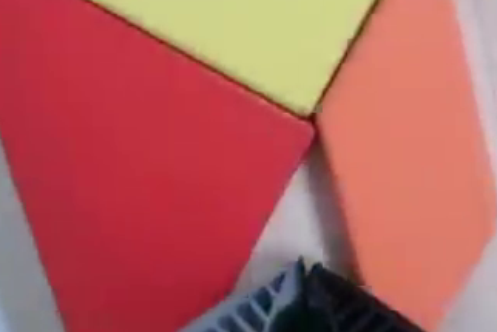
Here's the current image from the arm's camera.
What does the orange parallelogram at (408, 147) measure lengthwise? Roughly is fine. Spell it out.
five centimetres
How far back from the lens is the big red triangle at (114, 192)? Roughly is fine. Spell it out.
eleven centimetres
How far does the orange parallelogram at (408, 147) lie from the point of view of this shot? Roughly is fine. Spell it out.
eleven centimetres
